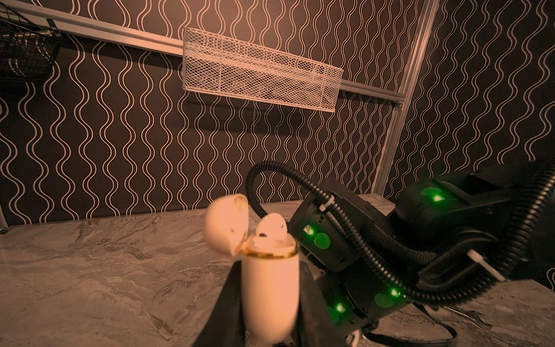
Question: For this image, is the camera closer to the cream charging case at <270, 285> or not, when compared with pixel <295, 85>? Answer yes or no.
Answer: Yes

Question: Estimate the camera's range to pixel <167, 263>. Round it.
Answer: 15 inches

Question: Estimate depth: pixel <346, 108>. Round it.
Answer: 29 inches

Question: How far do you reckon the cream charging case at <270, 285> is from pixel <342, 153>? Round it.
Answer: 31 inches

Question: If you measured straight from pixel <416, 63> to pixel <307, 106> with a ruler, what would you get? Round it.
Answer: 24 inches

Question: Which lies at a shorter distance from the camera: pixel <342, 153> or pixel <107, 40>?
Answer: Pixel <107, 40>

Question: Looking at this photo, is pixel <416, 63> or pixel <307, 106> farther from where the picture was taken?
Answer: Pixel <416, 63>

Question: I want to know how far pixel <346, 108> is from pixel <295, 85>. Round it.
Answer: 14 inches

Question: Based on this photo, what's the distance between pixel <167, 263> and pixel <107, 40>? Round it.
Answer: 17 inches

